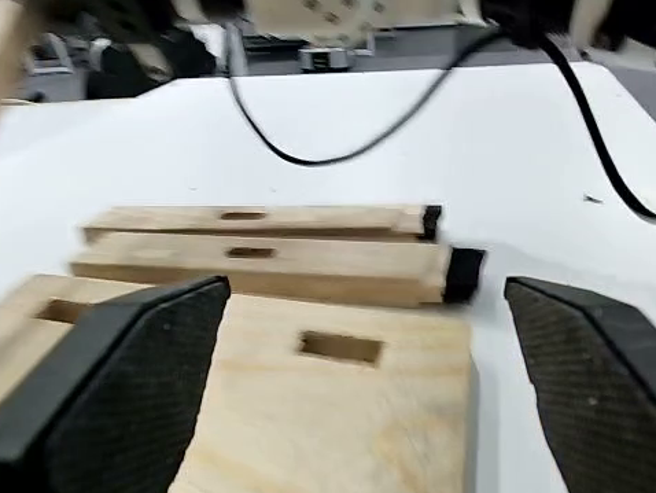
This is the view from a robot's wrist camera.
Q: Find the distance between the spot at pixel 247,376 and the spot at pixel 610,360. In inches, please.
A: 5.3
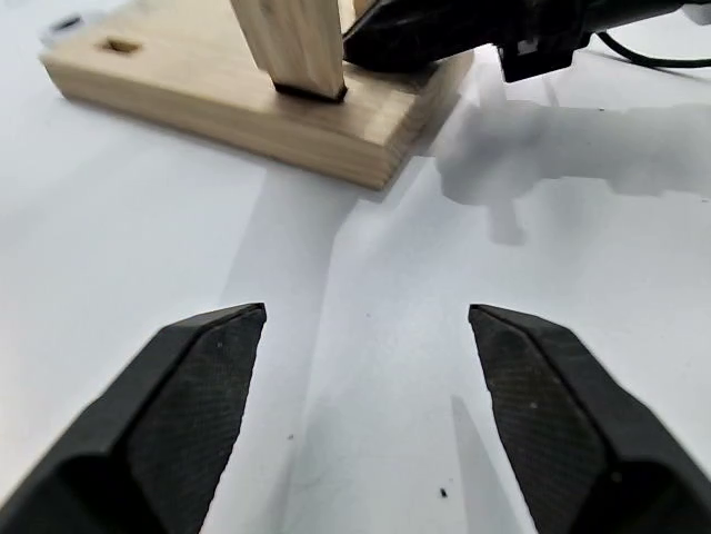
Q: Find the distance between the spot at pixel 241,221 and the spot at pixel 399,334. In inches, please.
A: 3.8
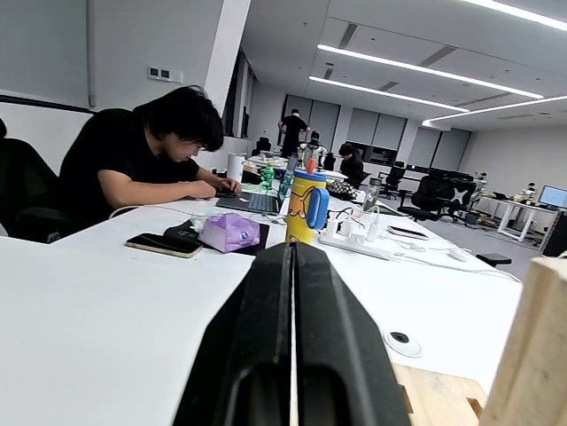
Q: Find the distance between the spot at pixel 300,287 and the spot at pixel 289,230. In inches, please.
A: 24.0
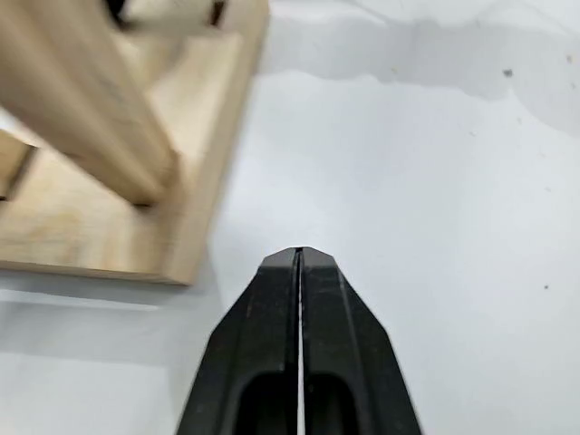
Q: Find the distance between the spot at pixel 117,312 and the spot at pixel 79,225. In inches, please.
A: 1.9
